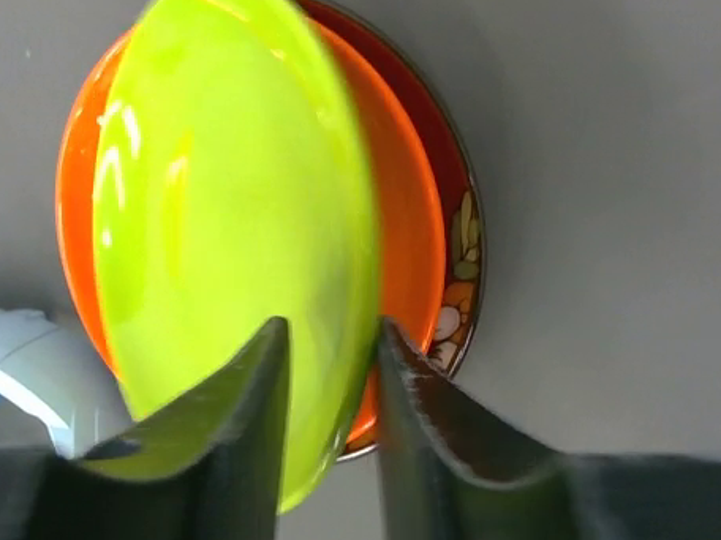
In this picture, how far from the camera is point <347, 515>?
234 millimetres
Depth of point <228, 92> from the viewer?
170 millimetres
Camera-to-point <307, 139> range?
151 millimetres
For this image, determine the depth of point <67, 27>.
242 millimetres
What's the depth to point <3, 283>?
293 millimetres
Which is the more distant of point <574, 225> and point <343, 179>?
point <574, 225>
